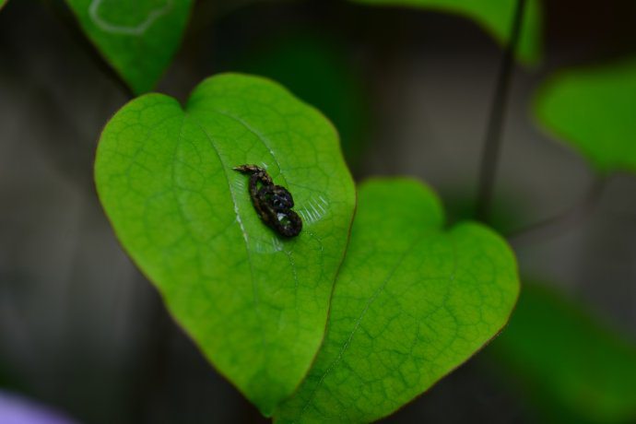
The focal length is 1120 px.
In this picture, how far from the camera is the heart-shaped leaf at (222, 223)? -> 164 mm
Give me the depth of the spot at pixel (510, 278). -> 184 mm
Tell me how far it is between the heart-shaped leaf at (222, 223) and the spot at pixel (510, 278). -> 51 mm
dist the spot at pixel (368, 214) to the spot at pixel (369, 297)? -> 26 mm
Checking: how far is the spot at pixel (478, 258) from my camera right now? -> 190 mm
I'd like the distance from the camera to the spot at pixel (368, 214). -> 202 mm
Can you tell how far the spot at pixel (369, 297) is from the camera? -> 179 mm
